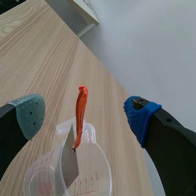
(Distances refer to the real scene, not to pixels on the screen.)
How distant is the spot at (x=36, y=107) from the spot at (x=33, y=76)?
23.2 cm

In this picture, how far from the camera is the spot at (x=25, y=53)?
34.1 cm

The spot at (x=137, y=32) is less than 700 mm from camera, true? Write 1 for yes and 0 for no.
0

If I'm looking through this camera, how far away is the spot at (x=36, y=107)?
11.8 cm

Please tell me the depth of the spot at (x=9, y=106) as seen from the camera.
9.7 cm

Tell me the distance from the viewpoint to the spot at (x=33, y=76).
32.7 cm

